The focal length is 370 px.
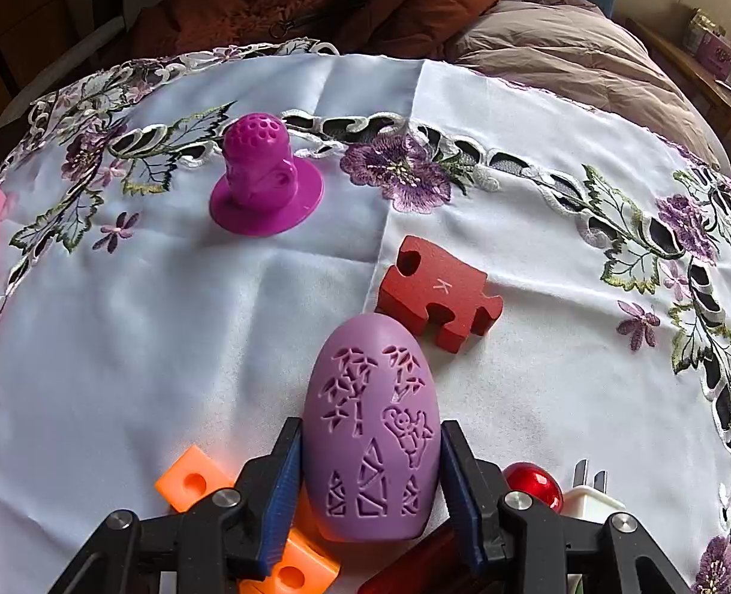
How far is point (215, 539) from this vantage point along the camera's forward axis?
5.7 centimetres

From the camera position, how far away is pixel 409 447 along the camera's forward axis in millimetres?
93

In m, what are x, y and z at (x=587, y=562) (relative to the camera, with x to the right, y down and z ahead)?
(0.051, 0.059, 0.056)

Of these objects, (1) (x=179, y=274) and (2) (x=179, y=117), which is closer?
(1) (x=179, y=274)

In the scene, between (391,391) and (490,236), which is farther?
(490,236)

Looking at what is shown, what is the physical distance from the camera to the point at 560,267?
0.520 feet

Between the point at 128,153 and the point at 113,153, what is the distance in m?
0.02

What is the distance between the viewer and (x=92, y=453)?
106mm

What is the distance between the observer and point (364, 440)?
93 millimetres

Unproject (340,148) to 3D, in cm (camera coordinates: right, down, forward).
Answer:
(-1.4, -8.1, 19.0)

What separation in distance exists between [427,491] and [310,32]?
1.708 ft

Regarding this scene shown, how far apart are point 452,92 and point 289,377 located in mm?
218

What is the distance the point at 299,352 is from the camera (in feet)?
0.44

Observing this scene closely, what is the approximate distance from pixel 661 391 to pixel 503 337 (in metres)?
0.09

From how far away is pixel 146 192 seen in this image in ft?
0.57

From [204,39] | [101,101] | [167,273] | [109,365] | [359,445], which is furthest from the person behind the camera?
[204,39]

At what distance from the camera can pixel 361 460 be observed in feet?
0.30

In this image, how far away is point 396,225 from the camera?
0.539 feet

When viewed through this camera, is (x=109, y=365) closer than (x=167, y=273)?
Yes

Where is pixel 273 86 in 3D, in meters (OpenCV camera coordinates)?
(-0.065, -0.152, 0.227)

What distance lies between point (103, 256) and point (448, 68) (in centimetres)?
27.1

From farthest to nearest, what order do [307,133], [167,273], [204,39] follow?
1. [204,39]
2. [307,133]
3. [167,273]

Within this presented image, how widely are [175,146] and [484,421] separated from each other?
22.4cm
